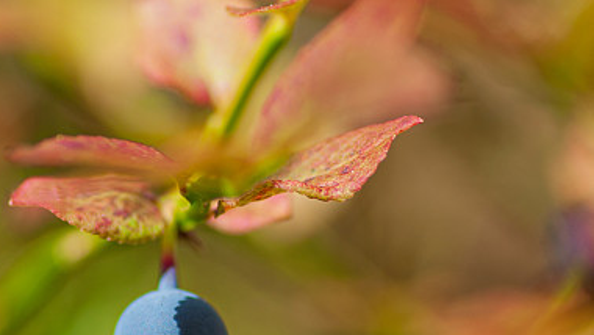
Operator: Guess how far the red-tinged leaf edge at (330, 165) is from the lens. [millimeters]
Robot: 98
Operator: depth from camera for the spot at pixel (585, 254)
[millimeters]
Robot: 139
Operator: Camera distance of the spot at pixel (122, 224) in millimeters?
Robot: 99
